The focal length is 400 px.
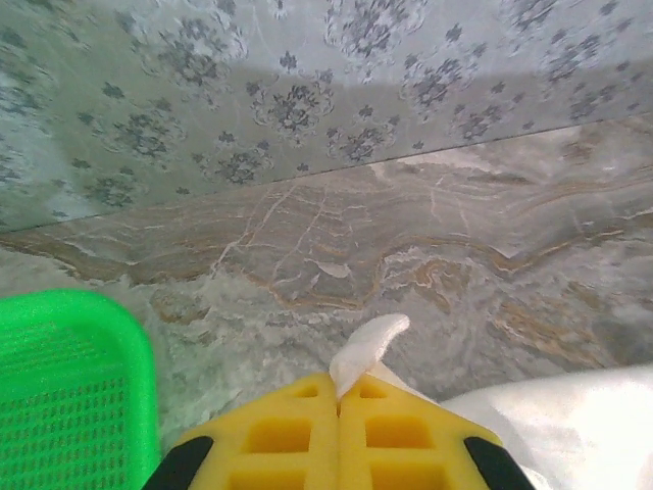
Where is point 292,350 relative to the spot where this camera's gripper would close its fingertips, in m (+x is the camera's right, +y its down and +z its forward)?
(-0.034, 0.053, 0.244)

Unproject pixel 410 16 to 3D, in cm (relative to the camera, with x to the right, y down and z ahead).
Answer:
(5.1, -14.7, 25.5)

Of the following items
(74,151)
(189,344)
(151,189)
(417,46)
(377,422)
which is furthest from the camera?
(151,189)

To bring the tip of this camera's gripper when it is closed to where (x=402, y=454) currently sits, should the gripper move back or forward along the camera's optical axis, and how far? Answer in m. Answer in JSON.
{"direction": "back", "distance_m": 0.033}

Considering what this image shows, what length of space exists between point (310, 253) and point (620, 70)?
1.055 ft

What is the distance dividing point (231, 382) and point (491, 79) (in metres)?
0.33

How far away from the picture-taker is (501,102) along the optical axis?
35.8 centimetres

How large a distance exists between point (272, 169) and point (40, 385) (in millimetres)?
263

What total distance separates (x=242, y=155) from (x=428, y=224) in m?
0.18

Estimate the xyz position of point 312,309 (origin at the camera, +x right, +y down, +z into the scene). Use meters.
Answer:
(-0.016, 0.056, 0.350)

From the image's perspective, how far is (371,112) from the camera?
1.092ft

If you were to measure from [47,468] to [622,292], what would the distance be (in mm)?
494

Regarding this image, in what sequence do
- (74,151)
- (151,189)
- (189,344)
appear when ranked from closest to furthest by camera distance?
(74,151), (189,344), (151,189)

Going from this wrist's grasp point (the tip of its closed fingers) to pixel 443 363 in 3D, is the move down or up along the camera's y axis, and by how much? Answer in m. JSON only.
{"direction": "down", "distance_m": 0.063}

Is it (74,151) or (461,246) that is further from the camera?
(461,246)

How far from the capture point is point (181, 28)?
22.9 centimetres

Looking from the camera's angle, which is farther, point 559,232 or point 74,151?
point 559,232

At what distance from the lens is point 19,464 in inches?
11.83

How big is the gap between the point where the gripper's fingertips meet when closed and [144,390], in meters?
0.19

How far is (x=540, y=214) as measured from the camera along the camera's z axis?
0.38m

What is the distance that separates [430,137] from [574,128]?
0.548 ft

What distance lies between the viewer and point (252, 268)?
364 mm

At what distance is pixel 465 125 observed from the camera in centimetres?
37.8

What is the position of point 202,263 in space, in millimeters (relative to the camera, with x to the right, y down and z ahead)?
(-118, 17, 366)

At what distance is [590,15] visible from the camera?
0.937 ft

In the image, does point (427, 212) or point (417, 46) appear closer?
point (417, 46)

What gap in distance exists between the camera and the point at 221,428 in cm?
6.7
